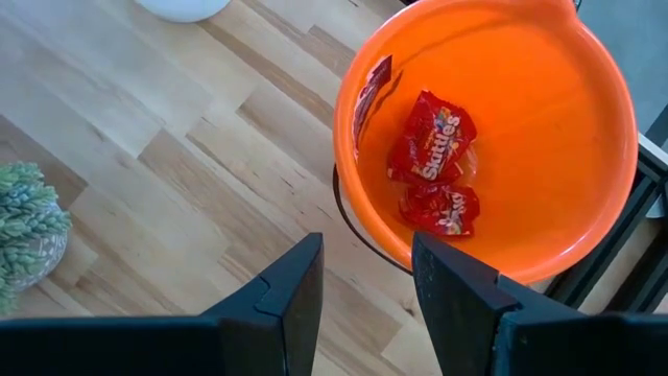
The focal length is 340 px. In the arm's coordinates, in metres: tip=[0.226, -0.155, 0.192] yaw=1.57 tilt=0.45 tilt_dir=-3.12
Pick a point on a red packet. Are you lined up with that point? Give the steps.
Red packet: at (439, 207)
Going straight down, the gripper lands at: (361, 234)
Gap right in the picture: about 0.070 m
Gap up in the picture: about 0.018 m
Picture right, in the arm's axes = (cos(yaw), sin(yaw)) = (cos(1.57), sin(1.57)) = (0.001, 1.000)
Picture up, in the arm's axes = (-sin(yaw), cos(yaw)) = (-1.000, 0.001)
Move = gap right * picture right + gap up * picture up = 0.070 * (0.001, 1.000) + 0.018 * (-1.000, 0.001) = (-0.018, 0.070) m
Goal = tip + move = (0.226, -0.155) + (-0.018, 0.070) = (0.208, -0.085) m
Distance to move = sqrt((-0.018)^2 + 0.070^2) = 0.072 m
Lined up (within 0.02 m)? 0.072 >= 0.02, so no
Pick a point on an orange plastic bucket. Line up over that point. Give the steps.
Orange plastic bucket: at (506, 56)
Going straight down, the gripper lands at: (361, 234)
Gap right in the picture: about 0.097 m
Gap up in the picture: about 0.115 m
Picture right, in the arm's axes = (cos(yaw), sin(yaw)) = (cos(1.57), sin(1.57)) = (0.001, 1.000)
Picture up, in the arm's axes = (-sin(yaw), cos(yaw)) = (-1.000, 0.001)
Move = gap right * picture right + gap up * picture up = 0.097 * (0.001, 1.000) + 0.115 * (-1.000, 0.001) = (-0.115, 0.097) m
Goal = tip + move = (0.226, -0.155) + (-0.115, 0.097) = (0.111, -0.058) m
Distance to move = sqrt((-0.115)^2 + 0.097^2) = 0.150 m
Lined up before the move (within 0.02 m)? 0.150 >= 0.02, so no
